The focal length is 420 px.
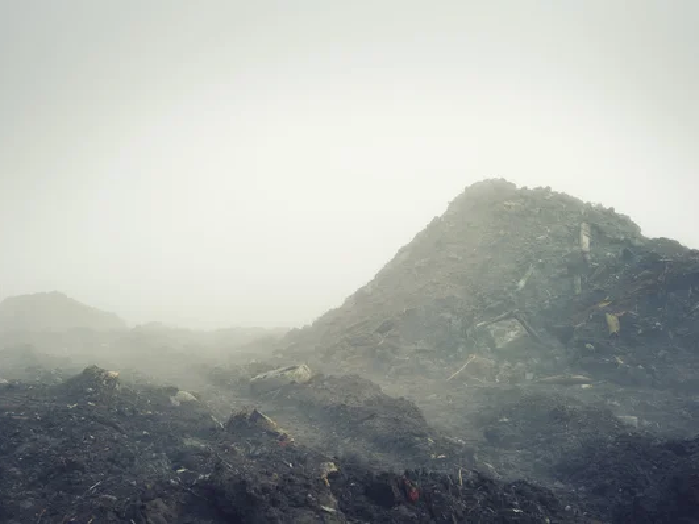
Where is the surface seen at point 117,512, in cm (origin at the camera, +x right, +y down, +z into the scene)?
(-322, 348, 574)

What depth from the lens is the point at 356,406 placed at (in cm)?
1240

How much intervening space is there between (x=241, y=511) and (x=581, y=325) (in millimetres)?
14910

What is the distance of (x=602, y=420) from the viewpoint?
1081 cm

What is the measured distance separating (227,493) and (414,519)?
9.05ft

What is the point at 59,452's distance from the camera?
7.87 metres

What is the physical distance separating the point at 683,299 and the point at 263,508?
1720cm

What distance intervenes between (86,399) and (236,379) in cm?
615

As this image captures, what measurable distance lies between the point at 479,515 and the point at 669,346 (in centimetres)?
1280

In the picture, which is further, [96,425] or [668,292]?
[668,292]

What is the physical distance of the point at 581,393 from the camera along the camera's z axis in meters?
13.8

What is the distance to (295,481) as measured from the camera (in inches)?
256

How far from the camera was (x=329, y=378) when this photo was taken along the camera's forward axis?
591 inches

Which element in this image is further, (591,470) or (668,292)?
(668,292)

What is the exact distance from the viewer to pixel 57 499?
668 centimetres

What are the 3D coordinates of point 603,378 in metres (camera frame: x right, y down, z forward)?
(8.92, 4.10, 14.67)

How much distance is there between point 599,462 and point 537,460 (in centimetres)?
148

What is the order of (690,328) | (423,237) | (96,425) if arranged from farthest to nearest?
(423,237), (690,328), (96,425)

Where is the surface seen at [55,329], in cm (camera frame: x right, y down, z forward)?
(-2239, 518, 3148)

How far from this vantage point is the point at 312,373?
15.5 m

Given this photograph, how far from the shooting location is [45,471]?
737cm

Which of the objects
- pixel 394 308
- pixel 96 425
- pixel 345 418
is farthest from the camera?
pixel 394 308

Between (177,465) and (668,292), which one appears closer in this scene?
(177,465)
